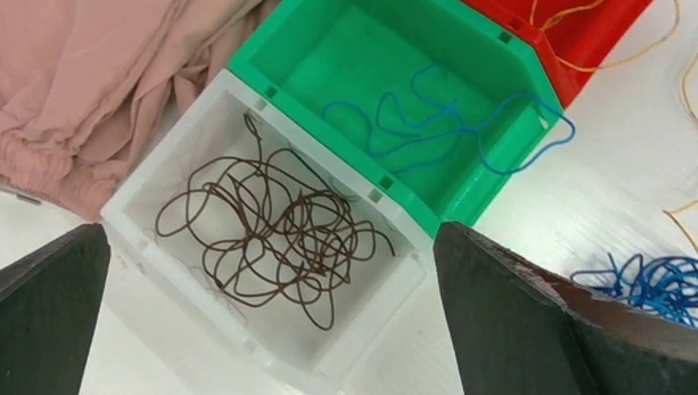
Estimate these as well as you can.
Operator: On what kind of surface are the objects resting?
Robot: A white, flat surface
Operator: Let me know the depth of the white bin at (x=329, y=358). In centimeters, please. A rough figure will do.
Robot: 36 cm
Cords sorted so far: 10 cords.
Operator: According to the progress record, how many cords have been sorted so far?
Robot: 10 cords
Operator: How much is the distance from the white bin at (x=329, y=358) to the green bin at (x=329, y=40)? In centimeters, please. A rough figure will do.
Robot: 23 cm
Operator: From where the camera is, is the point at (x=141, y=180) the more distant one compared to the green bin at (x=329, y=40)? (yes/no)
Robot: no
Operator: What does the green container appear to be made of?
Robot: The green container appears to be made of plastic.
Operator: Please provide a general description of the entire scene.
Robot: Several open bins in different colours stand close together, and tangled lengths of cord or wire lie in and around them. A bunched pink fabric item rests to one side. Two dark gripper fingers are visible at the lower edges of the view.
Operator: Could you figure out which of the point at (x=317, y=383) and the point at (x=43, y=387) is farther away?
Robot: the point at (x=317, y=383)
